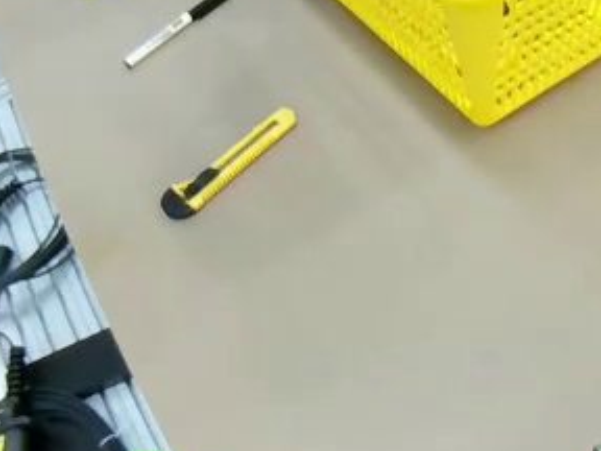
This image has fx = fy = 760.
Q: Please identify which of pixel (593, 251) and pixel (1, 218) is nearest the camera.
A: Pixel (593, 251) is the nearer one.
Q: I'd like to know which is nearer the camera: pixel (439, 216) or pixel (531, 431).
A: Should be pixel (531, 431).
Q: what depth is pixel (203, 36) at
I need it in cm.
A: The camera is 81.5 cm from pixel (203, 36).
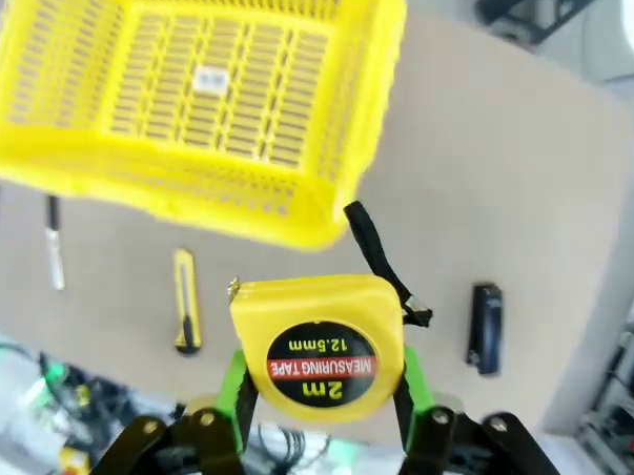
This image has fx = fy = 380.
Q: Please identify which of pixel (6, 257) and pixel (312, 236) is nearest the camera.
A: Pixel (312, 236) is the nearer one.
Q: I'd like to know which is nearer the camera: pixel (143, 434) or pixel (171, 399).
A: Should be pixel (143, 434).
Q: what depth is pixel (375, 428) at
I need it in cm.
A: The camera is 47.8 cm from pixel (375, 428).
